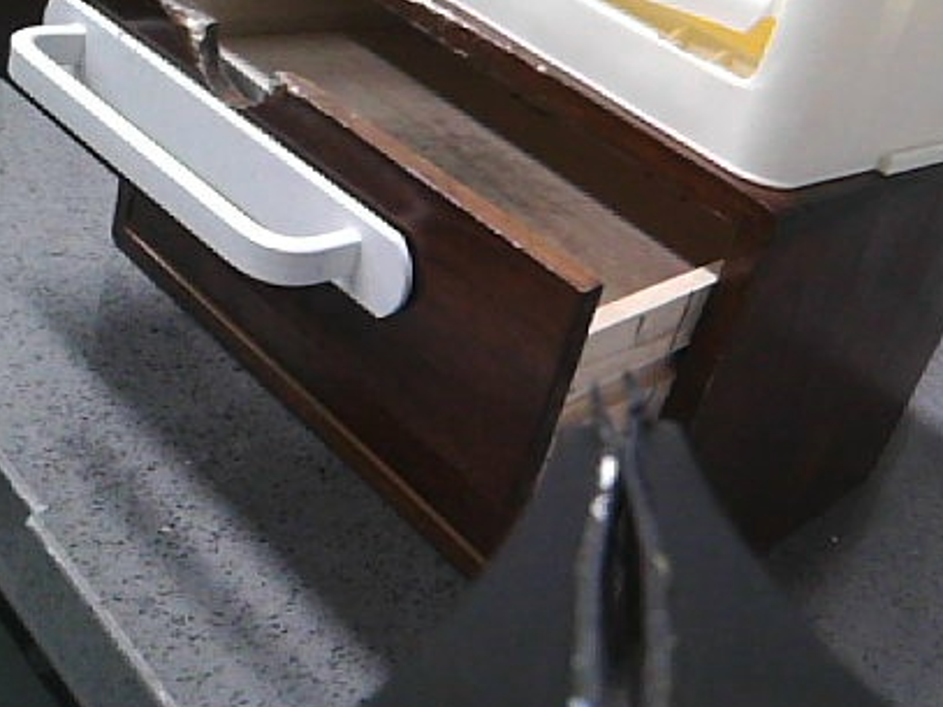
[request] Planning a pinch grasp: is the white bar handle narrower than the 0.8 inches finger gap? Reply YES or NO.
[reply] NO
